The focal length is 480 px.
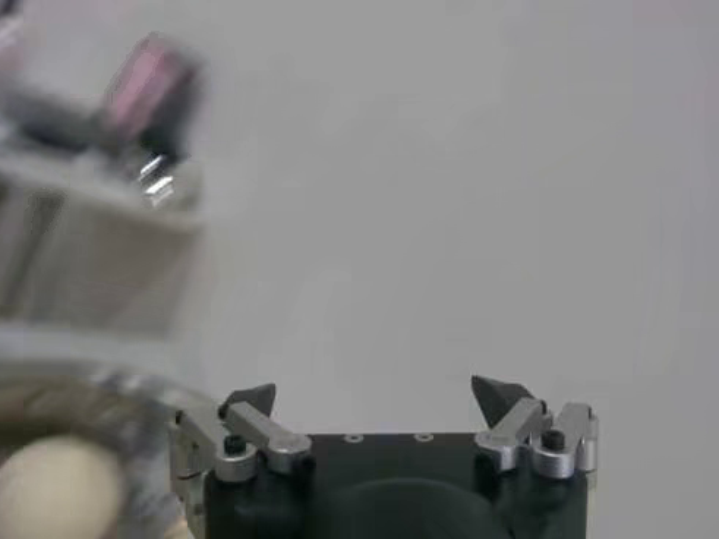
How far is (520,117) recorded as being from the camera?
556mm

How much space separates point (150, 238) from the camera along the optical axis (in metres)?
1.015

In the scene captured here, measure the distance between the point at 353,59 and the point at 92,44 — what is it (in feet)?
3.096

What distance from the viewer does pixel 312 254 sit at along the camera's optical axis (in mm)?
716

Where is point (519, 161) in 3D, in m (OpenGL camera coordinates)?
(0.180, 0.121, -0.546)

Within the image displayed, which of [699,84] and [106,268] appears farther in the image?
[106,268]

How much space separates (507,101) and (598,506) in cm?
43.5

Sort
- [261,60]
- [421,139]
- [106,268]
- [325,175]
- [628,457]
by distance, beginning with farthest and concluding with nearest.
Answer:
[106,268], [261,60], [325,175], [421,139], [628,457]

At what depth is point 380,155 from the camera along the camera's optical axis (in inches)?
26.80

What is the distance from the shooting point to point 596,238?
47.4 centimetres

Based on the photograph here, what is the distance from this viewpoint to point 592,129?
497 mm

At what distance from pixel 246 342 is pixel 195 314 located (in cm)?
15.6

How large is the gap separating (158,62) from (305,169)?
0.590 meters

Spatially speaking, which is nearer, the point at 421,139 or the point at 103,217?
the point at 421,139

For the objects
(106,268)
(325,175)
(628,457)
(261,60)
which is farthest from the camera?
(106,268)

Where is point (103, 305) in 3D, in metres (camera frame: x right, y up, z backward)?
(-0.582, -0.081, -1.082)

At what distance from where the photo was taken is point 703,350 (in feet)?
1.297

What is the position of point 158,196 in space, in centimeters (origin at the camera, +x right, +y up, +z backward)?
(-35.5, 12.8, -84.9)

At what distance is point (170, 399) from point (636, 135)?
48.4 cm

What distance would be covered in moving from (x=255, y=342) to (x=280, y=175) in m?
0.275

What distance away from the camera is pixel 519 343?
502 mm

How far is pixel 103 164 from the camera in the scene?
34.35 inches
